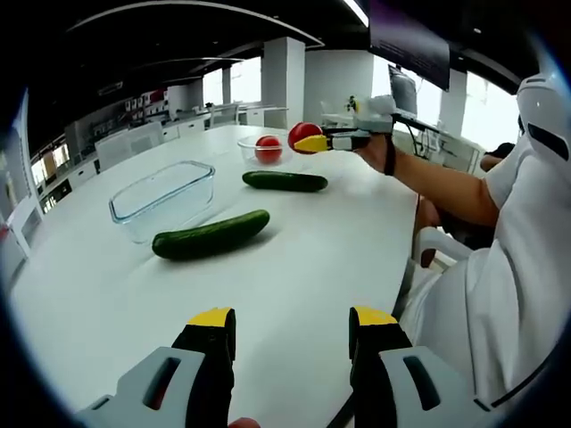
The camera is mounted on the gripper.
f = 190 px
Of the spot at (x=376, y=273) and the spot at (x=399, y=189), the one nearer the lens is the spot at (x=376, y=273).
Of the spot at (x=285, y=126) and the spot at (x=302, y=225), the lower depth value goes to the spot at (x=302, y=225).
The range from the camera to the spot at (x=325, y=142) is 0.296 m.
